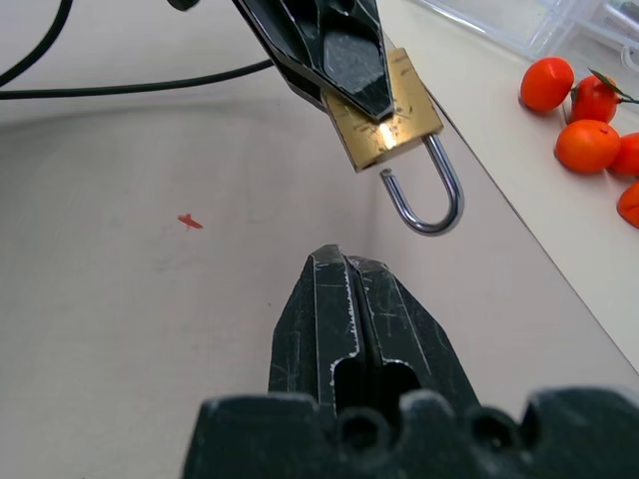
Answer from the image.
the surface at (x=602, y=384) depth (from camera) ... 214 mm
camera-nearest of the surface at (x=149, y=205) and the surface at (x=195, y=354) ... The surface at (x=195, y=354)
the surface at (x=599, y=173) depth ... 304 mm
